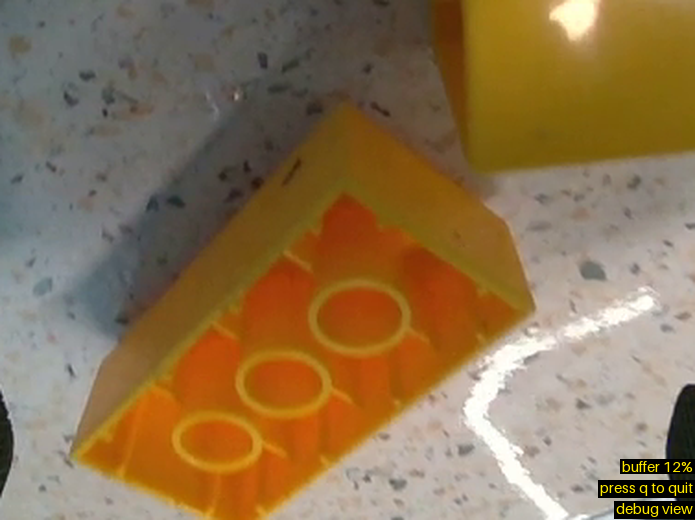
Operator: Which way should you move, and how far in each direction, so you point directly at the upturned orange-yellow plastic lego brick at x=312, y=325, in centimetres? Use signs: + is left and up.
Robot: (0.3, 1.2)
